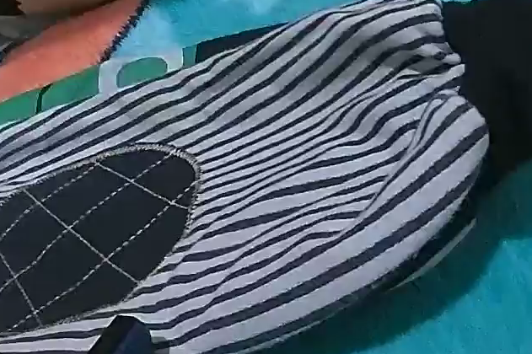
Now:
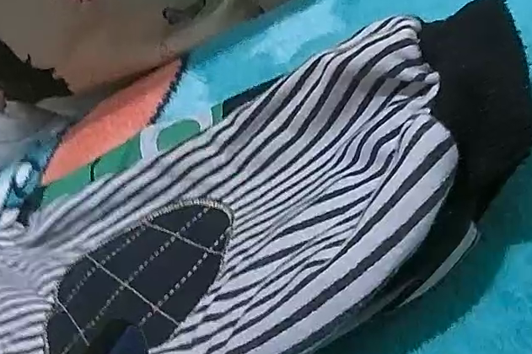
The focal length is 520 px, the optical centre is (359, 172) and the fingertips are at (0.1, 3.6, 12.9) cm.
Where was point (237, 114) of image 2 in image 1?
[215, 60]
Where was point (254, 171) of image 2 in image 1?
[227, 123]
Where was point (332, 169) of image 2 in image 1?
[324, 135]
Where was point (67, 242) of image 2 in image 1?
[2, 173]
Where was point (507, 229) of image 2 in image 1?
[501, 223]
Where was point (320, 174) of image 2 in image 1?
[309, 138]
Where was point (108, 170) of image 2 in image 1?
[59, 101]
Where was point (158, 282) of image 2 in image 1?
[109, 231]
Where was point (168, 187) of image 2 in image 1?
[125, 127]
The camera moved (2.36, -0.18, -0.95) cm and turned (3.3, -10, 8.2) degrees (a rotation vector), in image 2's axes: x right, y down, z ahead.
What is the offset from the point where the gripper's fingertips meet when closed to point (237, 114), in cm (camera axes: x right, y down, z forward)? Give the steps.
Match in image 1: (215, 60)
Lens distortion: small
Corrected for the turn = (215, 60) rotated by (-3.3, 10, -8.2) degrees = (298, 109)
Parallax in x = 298 − 237 = 61 px
Pixels from centre = 298 − 359 = -61 px
Depth = (focal length × move right − pixels from centre × move ahead) / parallax = (520 × 2.36 − (-61) × (-0.95)) / 61 = (1227.2 − 57.95) / 61 = 1169.25 / 61 = 19.2 cm
Right of the camera = (x − centre x) × depth / focal length = (237 − 359) × 19.2 / 520 = -4.5 cm
Down from the camera = (y − centre y) × depth / focal length = (114 − 172) × 19.2 / 520 = -2.1 cm
Offset = (right, down, depth) − fingertips = (-4.5, -2.1, 19.2) − (0.1, 3.6, 12.9) = (-4.6, -5.7, 6.3) cm
Between the fingers? no
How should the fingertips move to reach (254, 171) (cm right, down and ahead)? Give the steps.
Match in image 1: (227, 123)
Lens distortion: small
Corrected for the turn = (227, 123) rotated by (-3.3, 10, -8.2) degrees = (317, 166)
Parallax in x = 317 − 254 = 63 px
Pixels from centre = 317 − 359 = -42 px
Depth = (focal length × move right − pixels from centre × move ahead) / parallax = (520 × 2.36 − (-42) × (-0.95)) / 63 = (1227.2 − 39.9) / 63 = 1187.3 / 63 = 18.8 cm
Right of the camera = (x − centre x) × depth / focal length = (254 − 359) × 18.8 / 520 = -3.8 cm
Down from the camera = (y − centre y) × depth / focal length = (171 − 172) × 18.8 / 520 = 0.0 cm
Offset = (right, down, depth) − fingertips = (-3.8, 0.0, 18.8) − (0.1, 3.6, 12.9) = (-3.9, -3.6, 5.9) cm
Between the fingers? no
